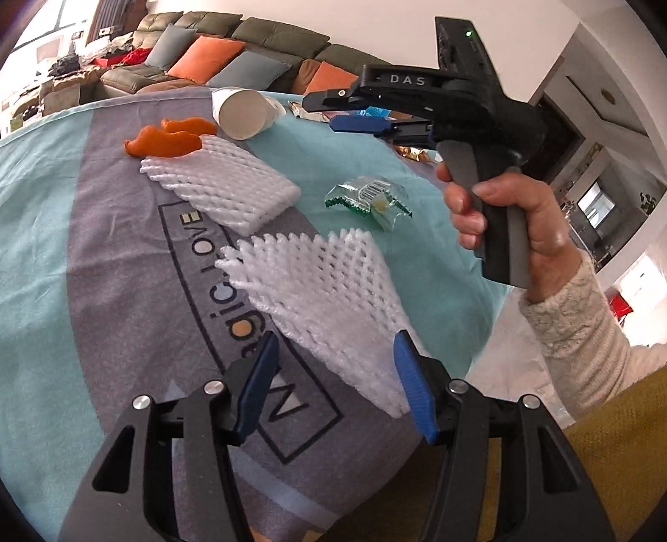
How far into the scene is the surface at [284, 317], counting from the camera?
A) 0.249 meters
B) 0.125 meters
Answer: B) 0.125 meters
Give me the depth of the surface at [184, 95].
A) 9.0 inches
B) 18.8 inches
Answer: A) 9.0 inches
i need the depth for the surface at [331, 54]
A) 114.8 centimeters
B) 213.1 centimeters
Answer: A) 114.8 centimeters
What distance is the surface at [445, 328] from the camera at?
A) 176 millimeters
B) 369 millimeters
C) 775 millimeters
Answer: A) 176 millimeters
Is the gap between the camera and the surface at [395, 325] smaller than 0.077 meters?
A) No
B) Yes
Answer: A) No
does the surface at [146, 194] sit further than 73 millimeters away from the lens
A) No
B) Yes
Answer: B) Yes
